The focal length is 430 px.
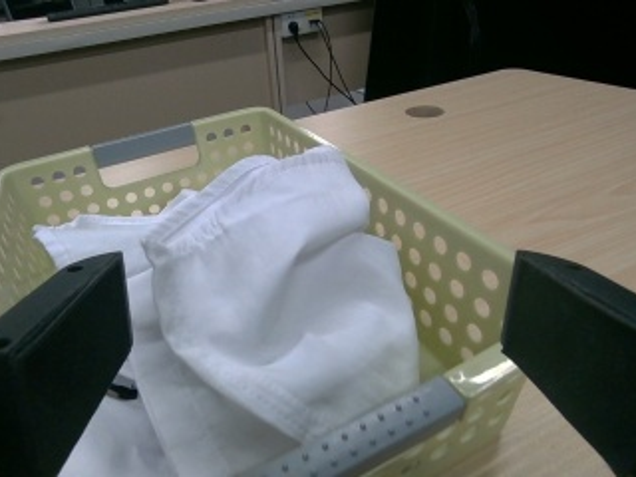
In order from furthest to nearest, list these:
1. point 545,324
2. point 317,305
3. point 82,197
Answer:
point 82,197, point 317,305, point 545,324

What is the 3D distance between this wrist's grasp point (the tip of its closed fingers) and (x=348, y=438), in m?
0.047

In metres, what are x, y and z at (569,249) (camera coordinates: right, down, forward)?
(0.176, 0.008, 0.318)

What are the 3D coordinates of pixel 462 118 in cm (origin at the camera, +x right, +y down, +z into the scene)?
(17.7, -14.9, 54.8)

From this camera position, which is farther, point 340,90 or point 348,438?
point 340,90

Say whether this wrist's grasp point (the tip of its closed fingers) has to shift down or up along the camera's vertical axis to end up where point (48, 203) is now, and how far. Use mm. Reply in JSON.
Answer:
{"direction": "up", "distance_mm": 34}

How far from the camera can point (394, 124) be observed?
547 millimetres

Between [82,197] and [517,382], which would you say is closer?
[517,382]

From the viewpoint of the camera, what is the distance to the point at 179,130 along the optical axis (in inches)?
13.22

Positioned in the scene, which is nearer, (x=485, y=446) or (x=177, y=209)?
(x=177, y=209)

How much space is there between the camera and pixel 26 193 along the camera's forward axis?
29.5 centimetres

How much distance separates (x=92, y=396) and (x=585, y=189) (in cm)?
41.7

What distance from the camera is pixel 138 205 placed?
1.116ft

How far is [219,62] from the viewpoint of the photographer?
5.182 ft

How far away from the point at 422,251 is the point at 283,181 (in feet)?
0.281

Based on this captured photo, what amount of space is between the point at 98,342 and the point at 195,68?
5.427 feet

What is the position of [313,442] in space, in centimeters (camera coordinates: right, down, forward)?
(-0.1, 5.5, 11.5)

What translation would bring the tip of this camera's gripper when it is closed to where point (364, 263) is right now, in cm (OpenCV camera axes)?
(2.0, 0.3, 7.3)

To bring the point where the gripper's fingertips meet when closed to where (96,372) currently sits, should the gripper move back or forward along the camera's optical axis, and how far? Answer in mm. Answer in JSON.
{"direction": "back", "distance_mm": 35}

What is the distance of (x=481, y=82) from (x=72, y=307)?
2.330 feet

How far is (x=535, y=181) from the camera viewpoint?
0.402 meters

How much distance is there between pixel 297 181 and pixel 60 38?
1.479m

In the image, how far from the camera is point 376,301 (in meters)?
0.187

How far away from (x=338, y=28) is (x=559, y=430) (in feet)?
5.893

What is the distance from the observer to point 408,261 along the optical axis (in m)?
0.237

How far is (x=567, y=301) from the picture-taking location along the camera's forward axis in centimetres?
8.0

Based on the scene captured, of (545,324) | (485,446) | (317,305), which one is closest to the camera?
(545,324)
